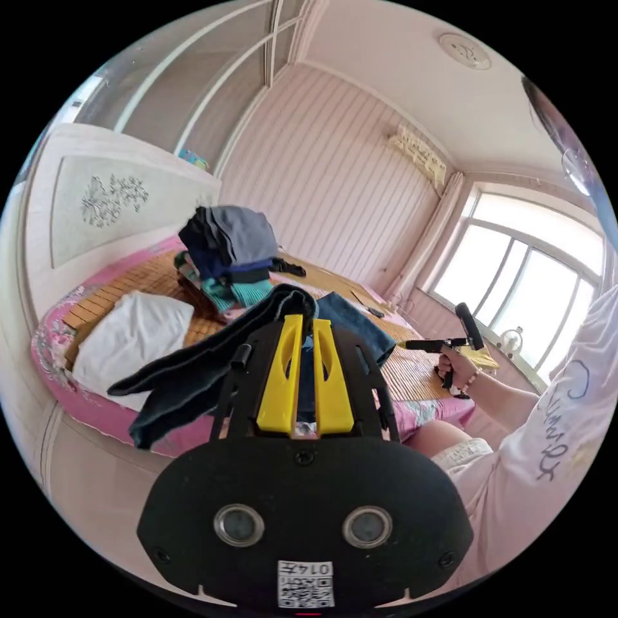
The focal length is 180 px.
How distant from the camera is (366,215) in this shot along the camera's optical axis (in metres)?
2.093

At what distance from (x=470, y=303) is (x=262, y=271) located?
2417 mm

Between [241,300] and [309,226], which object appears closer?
[241,300]

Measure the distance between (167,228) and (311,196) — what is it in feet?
5.258

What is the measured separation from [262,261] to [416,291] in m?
2.423

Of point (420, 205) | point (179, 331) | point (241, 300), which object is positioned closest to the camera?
point (179, 331)

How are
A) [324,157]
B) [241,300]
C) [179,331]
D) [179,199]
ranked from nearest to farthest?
[179,331], [241,300], [179,199], [324,157]

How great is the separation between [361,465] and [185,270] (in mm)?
718

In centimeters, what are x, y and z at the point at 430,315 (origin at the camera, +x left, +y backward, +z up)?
(-154.3, -207.3, 0.0)

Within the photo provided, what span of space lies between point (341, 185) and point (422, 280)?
5.602 feet

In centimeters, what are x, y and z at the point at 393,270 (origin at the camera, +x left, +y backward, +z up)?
(-124.3, -255.2, 67.4)

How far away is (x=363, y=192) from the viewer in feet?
6.373

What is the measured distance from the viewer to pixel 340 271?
2423 millimetres

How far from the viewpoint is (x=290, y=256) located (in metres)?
2.062

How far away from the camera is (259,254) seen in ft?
1.980

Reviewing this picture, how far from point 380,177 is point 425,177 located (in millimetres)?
802

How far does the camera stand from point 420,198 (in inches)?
80.39

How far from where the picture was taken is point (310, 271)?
1.824m

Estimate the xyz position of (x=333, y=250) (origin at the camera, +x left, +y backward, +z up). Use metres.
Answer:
(-0.276, -2.253, 0.839)

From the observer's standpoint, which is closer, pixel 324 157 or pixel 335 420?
pixel 335 420

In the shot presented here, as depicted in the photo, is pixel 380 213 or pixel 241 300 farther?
pixel 380 213

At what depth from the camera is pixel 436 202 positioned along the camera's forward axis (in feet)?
6.844

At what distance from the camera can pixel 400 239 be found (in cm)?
233.0
